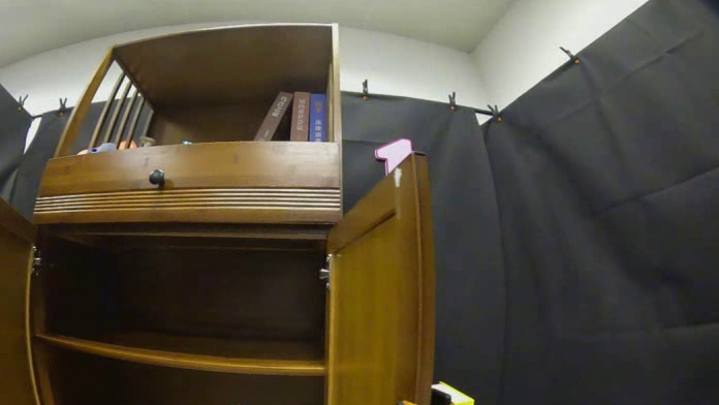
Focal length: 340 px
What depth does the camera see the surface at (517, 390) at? 0.864 metres.
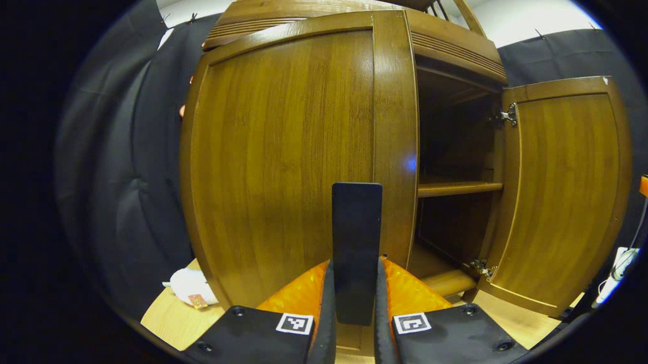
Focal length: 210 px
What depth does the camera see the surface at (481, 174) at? 0.341 metres.
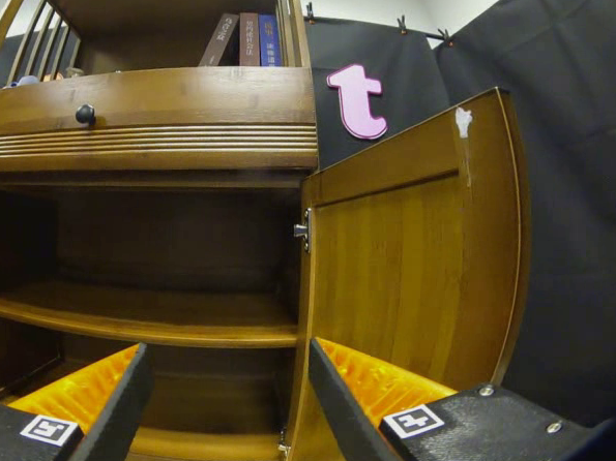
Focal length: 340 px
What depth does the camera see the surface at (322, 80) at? 1.013 metres.
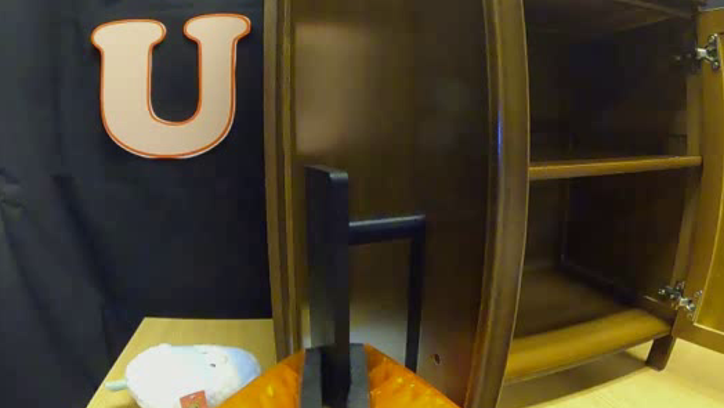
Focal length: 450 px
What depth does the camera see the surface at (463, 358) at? 0.129 metres.
